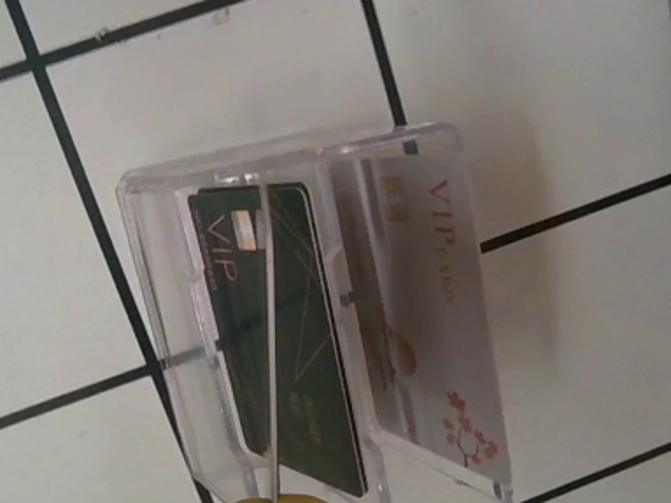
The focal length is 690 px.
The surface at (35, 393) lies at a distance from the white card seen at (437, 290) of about 13 cm.
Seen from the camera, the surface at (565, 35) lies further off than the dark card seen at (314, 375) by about 5 cm.
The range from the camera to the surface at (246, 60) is 21 cm.
